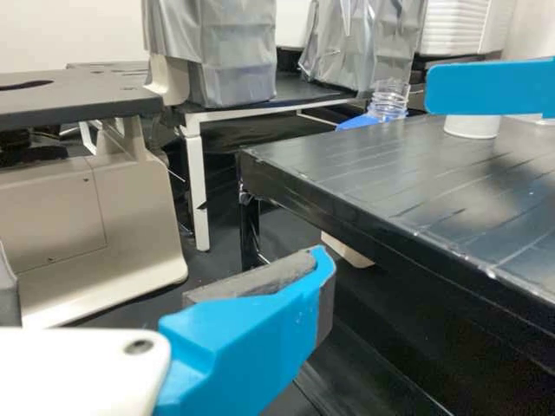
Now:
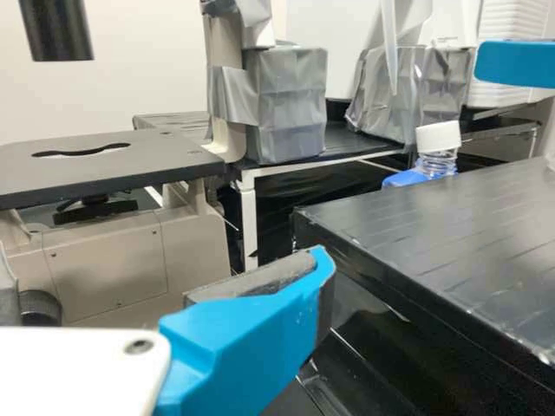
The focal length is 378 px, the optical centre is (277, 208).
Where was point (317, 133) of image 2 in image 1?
[267, 75]
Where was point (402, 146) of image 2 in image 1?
[355, 93]
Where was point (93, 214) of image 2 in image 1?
[13, 160]
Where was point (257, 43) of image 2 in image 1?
out of view
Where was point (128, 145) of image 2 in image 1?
[51, 82]
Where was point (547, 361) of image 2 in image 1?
[493, 276]
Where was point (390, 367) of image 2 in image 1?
[341, 310]
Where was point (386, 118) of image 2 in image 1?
[339, 64]
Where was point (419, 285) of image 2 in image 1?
[367, 213]
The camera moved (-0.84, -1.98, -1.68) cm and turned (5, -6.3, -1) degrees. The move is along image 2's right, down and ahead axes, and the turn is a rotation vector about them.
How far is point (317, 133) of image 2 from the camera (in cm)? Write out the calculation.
Match in image 1: (267, 75)
Lens distortion: small
Corrected for the turn = (267, 75) rotated by (-5, 6.3, 1) degrees = (310, 111)
Disparity in y = 111 - 133 = -22 px
Pixels from centre = 111 - 208 = -97 px
Depth = (focal length × move down - pixels from centre × move ahead) / disparity = (378 × (-1.98) - (-97) × (-1.68)) / (-22) = (-748.44 - 162.96) / (-22) = -911.4 / (-22) = 41.4 cm
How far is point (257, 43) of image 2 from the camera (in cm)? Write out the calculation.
Match in image 1: out of view, so can't triangulate
Depth by eye ≈ 33.8 cm
